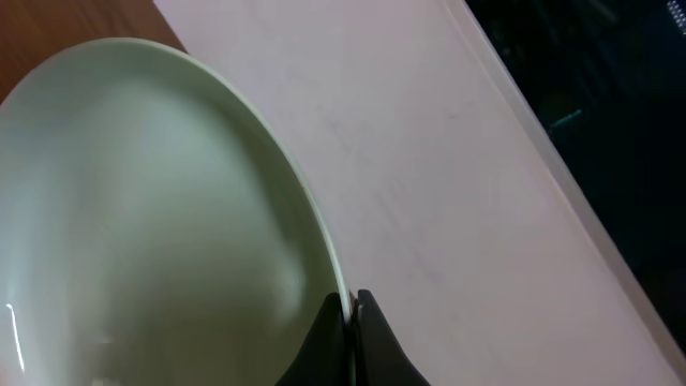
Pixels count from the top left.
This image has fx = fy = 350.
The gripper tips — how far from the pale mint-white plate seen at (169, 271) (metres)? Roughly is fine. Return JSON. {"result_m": 0.07}
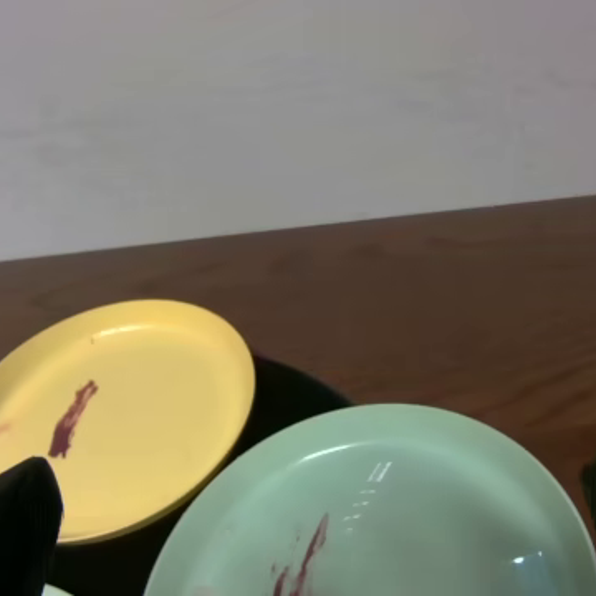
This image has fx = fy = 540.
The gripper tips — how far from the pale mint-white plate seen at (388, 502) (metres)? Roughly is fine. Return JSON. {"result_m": 0.20}
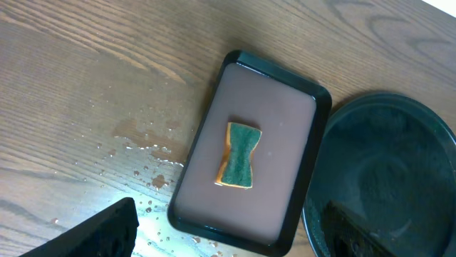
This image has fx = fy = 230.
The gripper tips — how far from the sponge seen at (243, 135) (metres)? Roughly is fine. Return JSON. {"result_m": 0.26}
